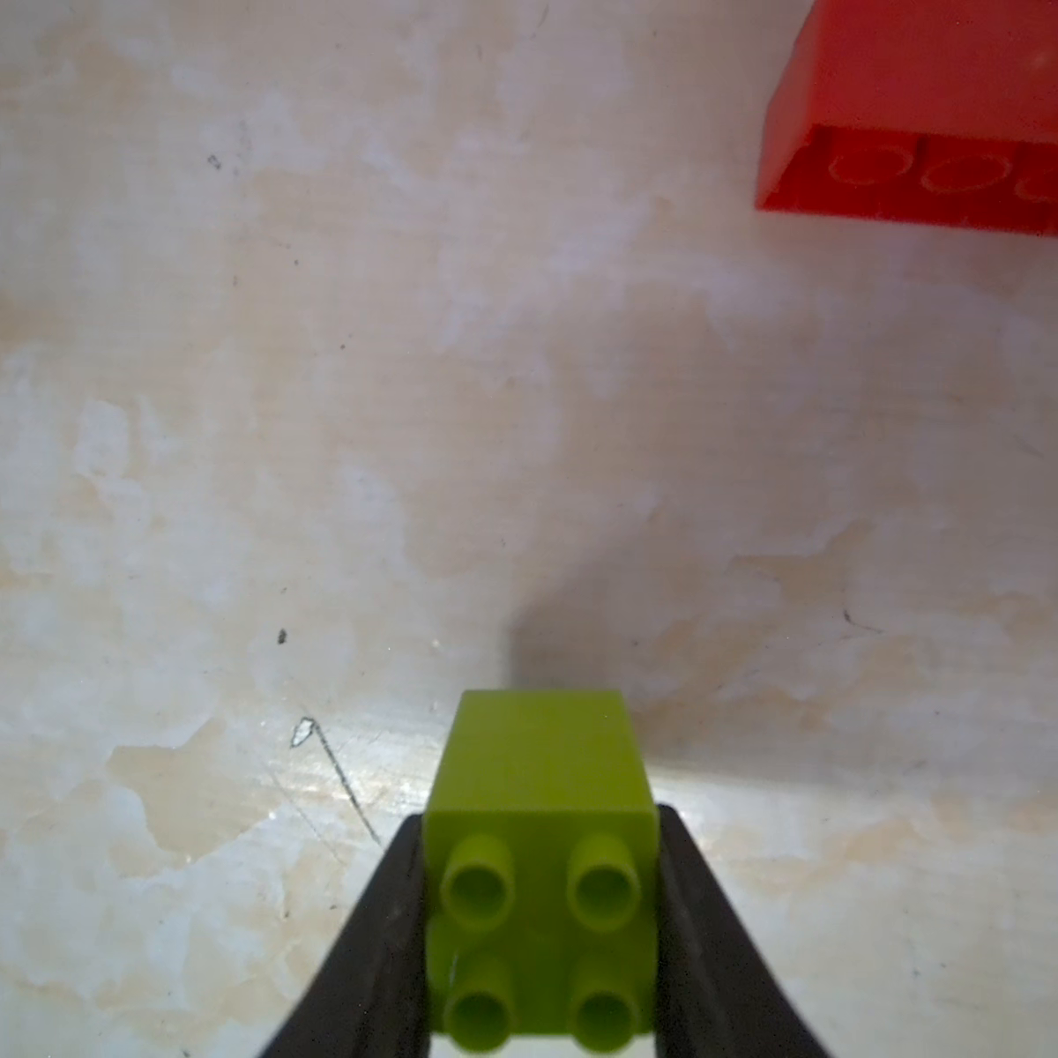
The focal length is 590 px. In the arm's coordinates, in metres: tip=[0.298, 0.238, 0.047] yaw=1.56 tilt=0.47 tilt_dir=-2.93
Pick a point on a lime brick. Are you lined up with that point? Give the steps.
Lime brick: at (543, 778)
Going straight down, the gripper lands at: (546, 846)
Offset right in the picture ≈ 0.001 m
Offset up in the picture ≈ 0.014 m
Picture right, in the arm's axes = (cos(yaw), sin(yaw)) = (cos(1.56), sin(1.56)) = (0.011, 1.000)
Picture up, in the arm's axes = (-sin(yaw), cos(yaw)) = (-1.000, 0.011)
Move = offset right · picture right + offset up · picture up = 0.001 · (0.011, 1.000) + 0.014 · (-1.000, 0.011) = (-0.014, 0.001) m
Goal = tip + move = (0.298, 0.238) + (-0.014, 0.001) = (0.284, 0.239) m
Distance to move = √((-0.014)² + 0.001²) = 0.014 m
Lined up (within 0.02 m)? 0.014 < 0.02, so yes
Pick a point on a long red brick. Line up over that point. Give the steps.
Long red brick: at (1020, 101)
Going straight down, the gripper lands at: (546, 846)
Offset right in the picture ≈ 0.073 m
Offset up in the picture ≈ 0.110 m
Picture right, in the arm's axes = (cos(yaw), sin(yaw)) = (cos(1.56), sin(1.56)) = (0.011, 1.000)
Picture up, in the arm's axes = (-sin(yaw), cos(yaw)) = (-1.000, 0.011)
Move = offset right · picture right + offset up · picture up = 0.073 · (0.011, 1.000) + 0.110 · (-1.000, 0.011) = (-0.109, 0.074) m
Goal = tip + move = (0.298, 0.238) + (-0.109, 0.074) = (0.189, 0.312) m
Distance to move = √((-0.109)² + 0.074²) = 0.132 m
Lined up to begin with (within 0.02 m)? 0.132 ≥ 0.02, so no
